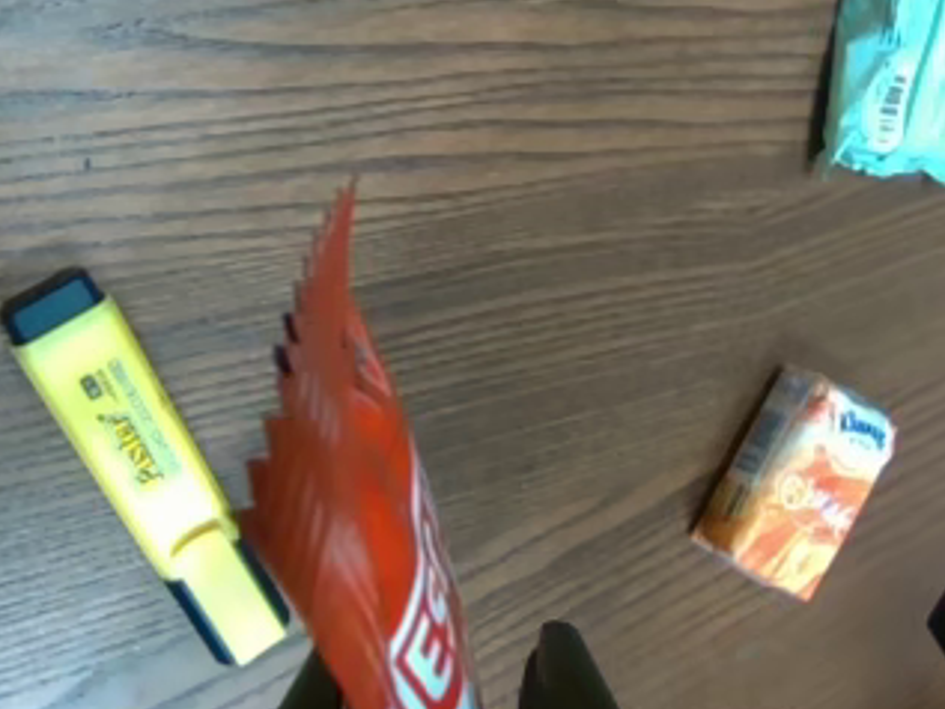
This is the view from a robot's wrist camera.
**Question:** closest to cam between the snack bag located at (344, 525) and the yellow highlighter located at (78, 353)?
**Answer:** The snack bag

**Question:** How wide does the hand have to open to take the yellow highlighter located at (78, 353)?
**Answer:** 2.4 centimeters

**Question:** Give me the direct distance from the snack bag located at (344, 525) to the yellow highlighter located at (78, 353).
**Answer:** 18.1 centimeters

